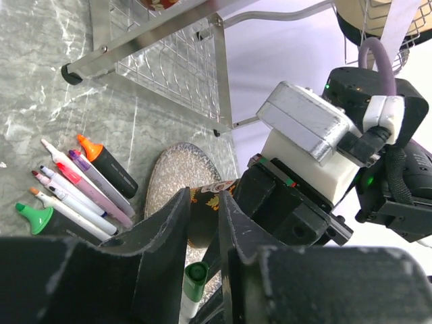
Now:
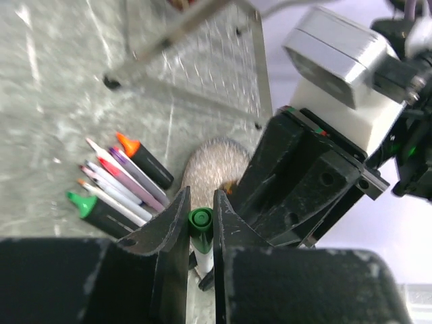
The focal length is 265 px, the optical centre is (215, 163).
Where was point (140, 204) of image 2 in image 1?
[103, 215]
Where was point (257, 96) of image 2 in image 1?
[217, 103]
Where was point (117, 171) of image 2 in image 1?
[78, 178]
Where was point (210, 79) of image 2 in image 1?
[174, 81]
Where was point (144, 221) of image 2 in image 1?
[107, 234]
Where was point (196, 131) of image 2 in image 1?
[159, 136]
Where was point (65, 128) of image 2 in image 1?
[14, 126]
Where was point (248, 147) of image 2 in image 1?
[208, 153]
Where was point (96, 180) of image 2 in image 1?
[52, 188]
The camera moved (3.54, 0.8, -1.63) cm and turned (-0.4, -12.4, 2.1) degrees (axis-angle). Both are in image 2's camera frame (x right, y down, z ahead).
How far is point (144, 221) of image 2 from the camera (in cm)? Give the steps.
Match in image 1: (107, 234)
Lens distortion: small
Corrected for the turn = (107, 234) rotated by (0.4, 12.4, -2.1) degrees = (172, 231)
Disparity in x = 172 − 144 = 28 px
Pixels from centre = 172 − 215 = -43 px
Depth = (focal length × move right − pixels from centre × move ahead) ÷ disparity = (265 × 3.54 − (-43) × (-1.63)) ÷ 28 = (938.1 − 70.09) ÷ 28 = 868.01 ÷ 28 = 31.0 cm
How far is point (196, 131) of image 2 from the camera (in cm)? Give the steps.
Match in image 1: (159, 136)
Lens distortion: small
Corrected for the turn = (159, 136) rotated by (0.4, 12.4, -2.1) degrees = (216, 136)
Disparity in x = 216 − 196 = 20 px
Pixels from centre = 216 − 215 = 1 px
Depth = (focal length × move right − pixels from centre × move ahead) ÷ disparity = (265 × 3.54 − 1 × (-1.63)) ÷ 20 = (938.1 − (-1.63)) ÷ 20 = 939.73 ÷ 20 = 47.0 cm
